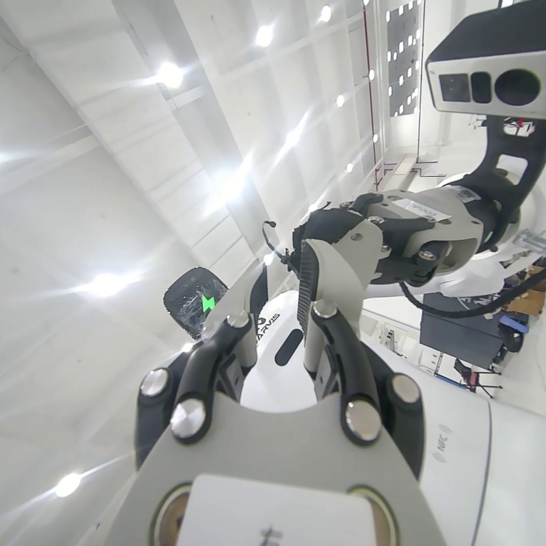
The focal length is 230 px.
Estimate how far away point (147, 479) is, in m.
0.048
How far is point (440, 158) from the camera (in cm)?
612.4
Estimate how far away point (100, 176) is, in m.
3.025
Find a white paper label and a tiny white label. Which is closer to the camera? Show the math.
White paper label: at (226, 511), depth ~ 4.4 cm
Tiny white label: at (410, 205), depth ~ 16.4 cm
Comparison: 4.4 < 16.4
Closer to the camera: white paper label
